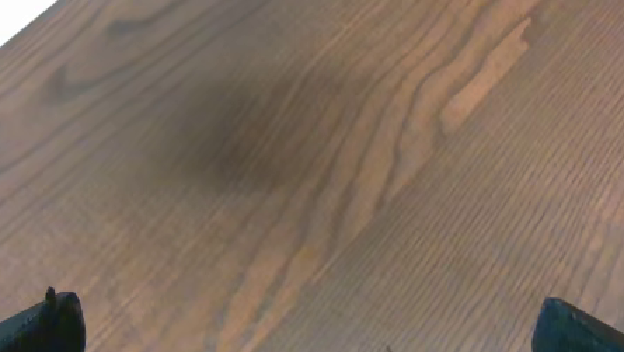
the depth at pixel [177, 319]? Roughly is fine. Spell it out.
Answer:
Thirty-one centimetres.
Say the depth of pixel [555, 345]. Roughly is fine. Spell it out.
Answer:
Nine centimetres.
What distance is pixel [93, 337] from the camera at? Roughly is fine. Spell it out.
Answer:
Thirty-one centimetres.
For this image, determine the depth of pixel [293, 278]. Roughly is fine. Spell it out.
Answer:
Thirty-one centimetres.
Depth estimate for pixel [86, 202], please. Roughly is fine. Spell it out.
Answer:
Thirty-five centimetres.
